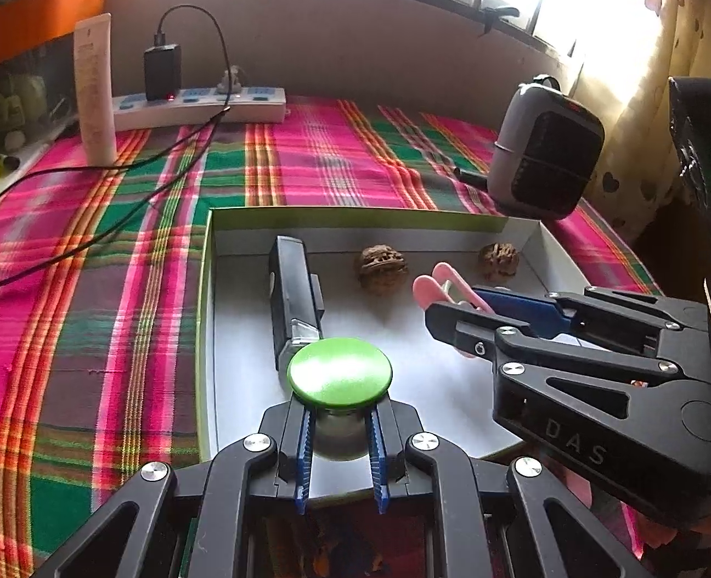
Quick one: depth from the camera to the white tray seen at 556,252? 226 millimetres
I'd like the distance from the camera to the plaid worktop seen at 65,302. 143 millimetres
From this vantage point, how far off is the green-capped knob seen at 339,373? 103 millimetres
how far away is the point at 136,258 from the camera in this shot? 177 millimetres
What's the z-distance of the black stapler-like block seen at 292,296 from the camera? 148 millimetres
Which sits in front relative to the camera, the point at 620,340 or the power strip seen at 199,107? the point at 620,340
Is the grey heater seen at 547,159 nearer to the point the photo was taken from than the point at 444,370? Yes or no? no
